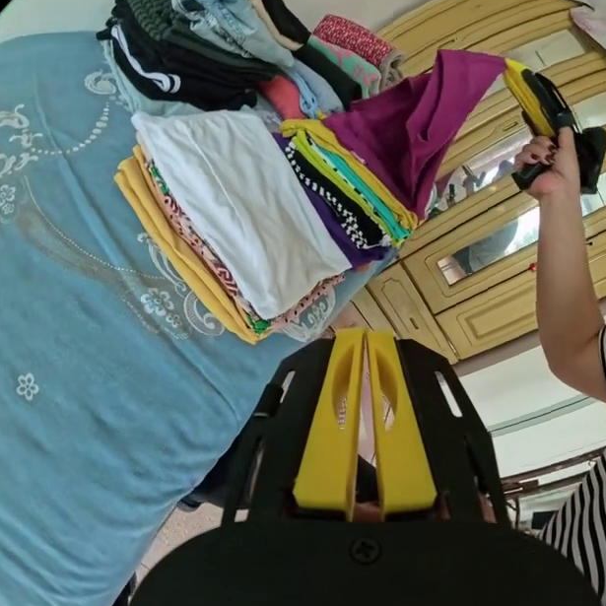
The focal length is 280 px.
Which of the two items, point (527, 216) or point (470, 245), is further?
point (470, 245)

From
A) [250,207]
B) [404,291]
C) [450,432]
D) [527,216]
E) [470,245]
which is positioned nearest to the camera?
[450,432]

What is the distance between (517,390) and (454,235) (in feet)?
4.18

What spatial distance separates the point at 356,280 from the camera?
0.78 m

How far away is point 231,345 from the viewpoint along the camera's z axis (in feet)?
1.34

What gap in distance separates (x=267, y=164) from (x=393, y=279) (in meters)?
1.49

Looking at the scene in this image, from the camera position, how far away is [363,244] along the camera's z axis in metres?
0.71

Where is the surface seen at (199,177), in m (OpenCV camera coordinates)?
(-0.170, -0.199, 0.417)

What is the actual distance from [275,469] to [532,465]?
3024 mm

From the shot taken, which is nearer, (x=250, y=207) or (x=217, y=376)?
(x=217, y=376)

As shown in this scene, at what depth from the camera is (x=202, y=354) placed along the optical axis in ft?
1.22

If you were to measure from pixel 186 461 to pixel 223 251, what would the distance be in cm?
28.1

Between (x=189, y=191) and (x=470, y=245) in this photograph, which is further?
(x=470, y=245)

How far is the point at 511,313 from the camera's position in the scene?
1513 millimetres

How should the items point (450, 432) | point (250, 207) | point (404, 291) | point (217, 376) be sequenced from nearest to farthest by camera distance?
point (450, 432) < point (217, 376) < point (250, 207) < point (404, 291)

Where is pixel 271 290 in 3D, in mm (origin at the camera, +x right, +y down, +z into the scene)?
(-46, -19, 411)

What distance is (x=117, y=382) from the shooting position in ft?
0.93

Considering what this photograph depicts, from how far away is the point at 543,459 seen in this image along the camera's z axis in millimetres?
1596

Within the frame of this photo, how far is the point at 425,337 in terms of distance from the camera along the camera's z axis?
1.91m

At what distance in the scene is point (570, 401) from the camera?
1347mm

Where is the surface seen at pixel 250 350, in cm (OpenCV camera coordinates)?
(-8.2, 7.1, 42.8)

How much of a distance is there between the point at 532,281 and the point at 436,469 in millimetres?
1914

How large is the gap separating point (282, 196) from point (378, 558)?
1.996ft
